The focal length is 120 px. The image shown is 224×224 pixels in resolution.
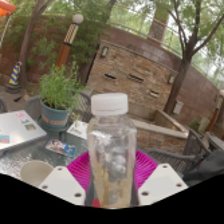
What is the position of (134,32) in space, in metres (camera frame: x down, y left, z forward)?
(-2.344, -0.682, 2.869)

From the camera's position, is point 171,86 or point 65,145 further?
point 171,86

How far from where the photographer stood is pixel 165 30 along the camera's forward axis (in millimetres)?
2854

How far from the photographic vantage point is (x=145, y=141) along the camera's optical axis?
1.873 metres

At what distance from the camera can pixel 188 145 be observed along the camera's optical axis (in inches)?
50.10

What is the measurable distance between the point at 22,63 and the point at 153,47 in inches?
150.64

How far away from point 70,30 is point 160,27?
286.4 cm

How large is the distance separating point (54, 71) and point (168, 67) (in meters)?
3.686

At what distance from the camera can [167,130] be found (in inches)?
77.87

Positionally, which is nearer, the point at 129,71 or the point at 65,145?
the point at 65,145

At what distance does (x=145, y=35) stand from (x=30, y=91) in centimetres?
369.9

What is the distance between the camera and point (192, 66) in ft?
10.840

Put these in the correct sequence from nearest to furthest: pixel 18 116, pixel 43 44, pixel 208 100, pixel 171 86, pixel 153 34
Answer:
1. pixel 18 116
2. pixel 43 44
3. pixel 153 34
4. pixel 171 86
5. pixel 208 100

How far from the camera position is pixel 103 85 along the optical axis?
10.628 feet

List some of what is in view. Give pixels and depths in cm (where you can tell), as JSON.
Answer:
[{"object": "bushy green plant", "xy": [58, 85], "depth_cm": 41.0}, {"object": "slim post", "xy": [67, 36], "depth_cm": 186.7}, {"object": "blue pot", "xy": [55, 113], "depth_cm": 42.4}, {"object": "stone structure", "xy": [137, 77], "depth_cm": 325.5}, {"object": "glass-topped table", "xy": [3, 154]}, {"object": "clear plastic bottle", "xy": [110, 152]}]

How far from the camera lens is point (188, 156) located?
639 mm

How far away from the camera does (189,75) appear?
11.259 ft

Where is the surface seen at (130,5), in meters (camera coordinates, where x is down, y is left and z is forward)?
(-3.168, -0.564, 2.380)
